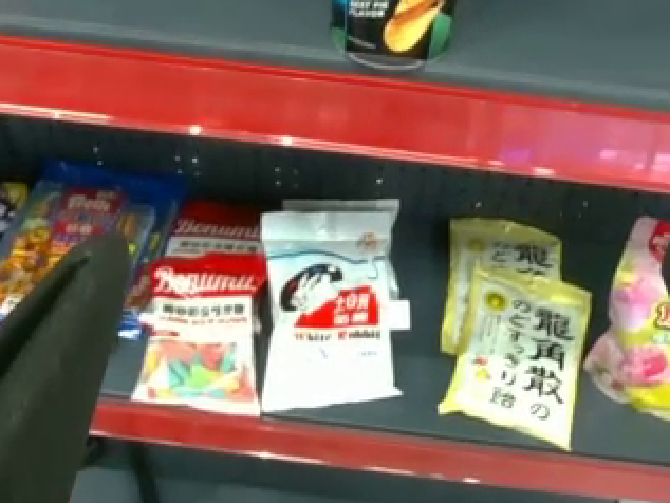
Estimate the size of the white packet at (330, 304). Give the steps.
Real span ≈ 21.6 cm
Edges: (330, 212), (330, 404)
Span in pixels = 404 - 212 = 192 px
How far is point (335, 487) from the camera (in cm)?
106.2
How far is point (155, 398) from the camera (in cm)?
70.2
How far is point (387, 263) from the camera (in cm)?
79.2
